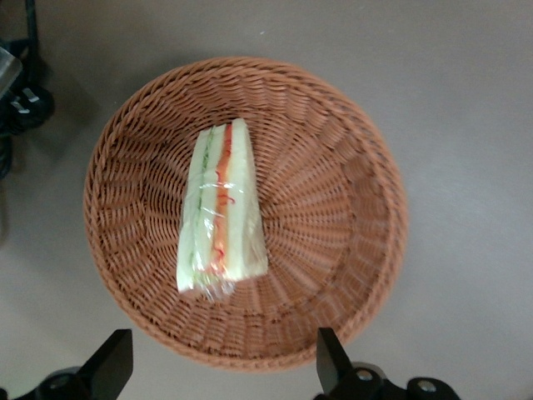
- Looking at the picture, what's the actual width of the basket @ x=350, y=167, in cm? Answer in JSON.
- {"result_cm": 29.1}
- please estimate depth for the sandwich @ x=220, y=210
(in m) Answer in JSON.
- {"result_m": 0.240}
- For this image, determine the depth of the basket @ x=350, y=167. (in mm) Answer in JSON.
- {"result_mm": 299}
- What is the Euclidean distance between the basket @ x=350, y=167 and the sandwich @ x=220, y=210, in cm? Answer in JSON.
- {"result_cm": 13.2}
